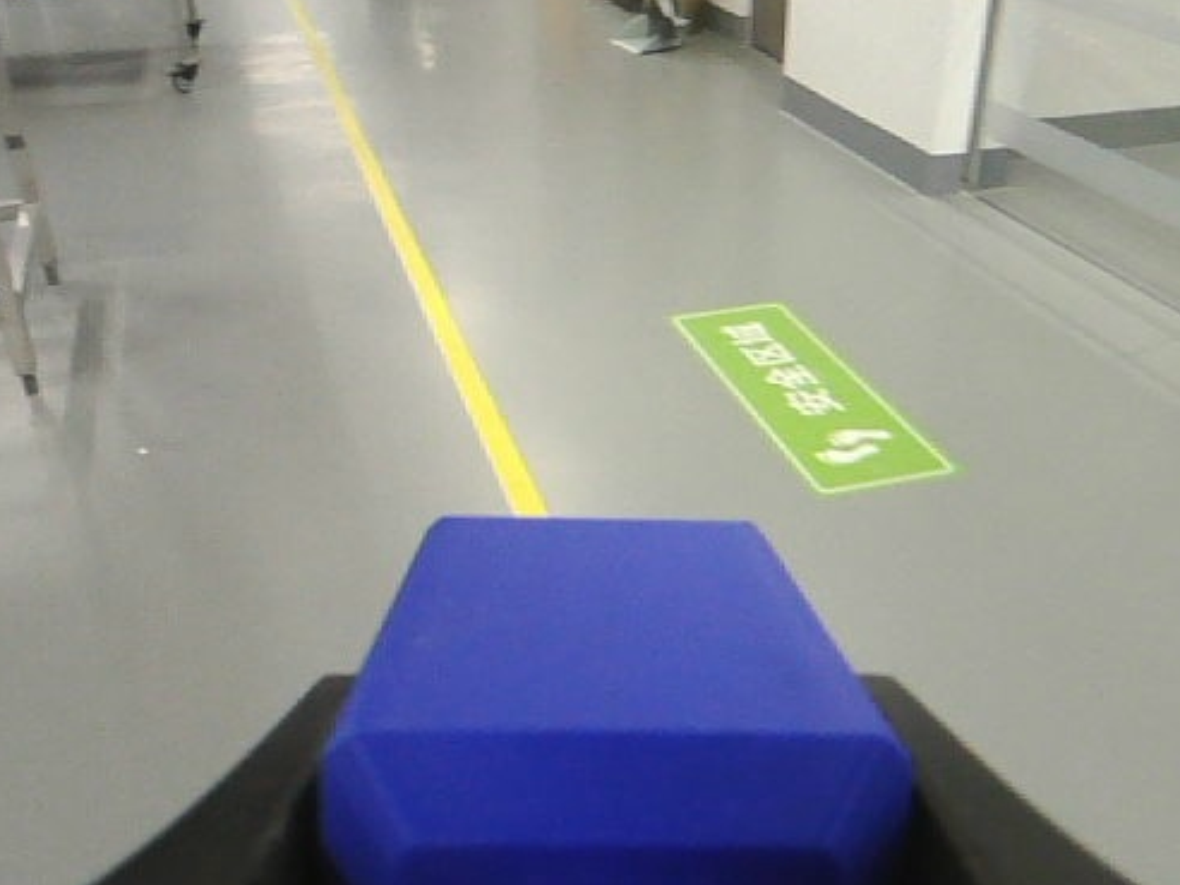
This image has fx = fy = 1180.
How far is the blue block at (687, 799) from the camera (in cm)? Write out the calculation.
True size ≈ 4.7 cm
Endpoints: (324, 799), (907, 799)
Size in pixels = 907 - 324 = 583 px
Distance from the camera = focal length × true size / size in pixels = 1180 × 4.7 / 583 = 9.5 cm
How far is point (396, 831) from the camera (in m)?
0.090
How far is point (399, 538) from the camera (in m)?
1.839
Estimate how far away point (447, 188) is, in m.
3.246
